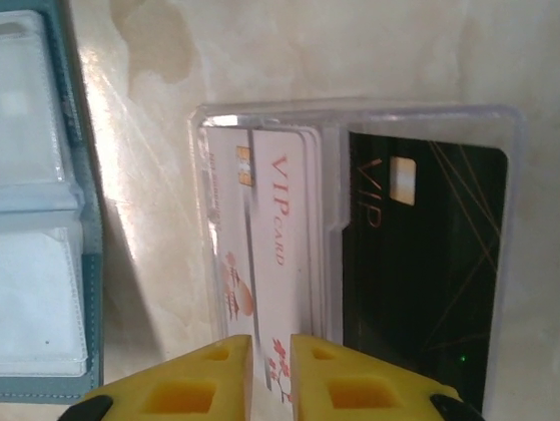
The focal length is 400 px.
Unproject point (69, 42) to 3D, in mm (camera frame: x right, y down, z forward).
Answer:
(-76, -60, 138)

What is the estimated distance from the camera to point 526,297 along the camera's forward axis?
0.481 feet

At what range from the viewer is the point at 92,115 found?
0.474 ft

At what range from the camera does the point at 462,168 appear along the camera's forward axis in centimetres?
8.1

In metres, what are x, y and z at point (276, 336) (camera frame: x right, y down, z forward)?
(-0.001, 0.036, 0.112)

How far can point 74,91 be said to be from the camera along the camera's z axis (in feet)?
0.463

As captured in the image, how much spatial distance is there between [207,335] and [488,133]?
0.432 feet

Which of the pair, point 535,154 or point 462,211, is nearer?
point 462,211

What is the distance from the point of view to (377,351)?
114mm

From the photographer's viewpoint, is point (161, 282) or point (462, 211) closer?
point (462, 211)

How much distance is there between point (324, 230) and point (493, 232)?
0.035 meters

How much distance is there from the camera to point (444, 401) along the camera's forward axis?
2.47 inches

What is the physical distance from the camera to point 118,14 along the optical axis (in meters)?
0.133

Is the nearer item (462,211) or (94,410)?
(94,410)

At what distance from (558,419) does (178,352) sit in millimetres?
157

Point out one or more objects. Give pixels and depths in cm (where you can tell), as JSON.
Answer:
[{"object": "clear plastic box", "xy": [510, 125]}, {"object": "holder", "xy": [9, 261], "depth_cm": 14.5}]

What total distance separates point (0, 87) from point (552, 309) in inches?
8.50

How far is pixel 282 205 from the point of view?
101 millimetres
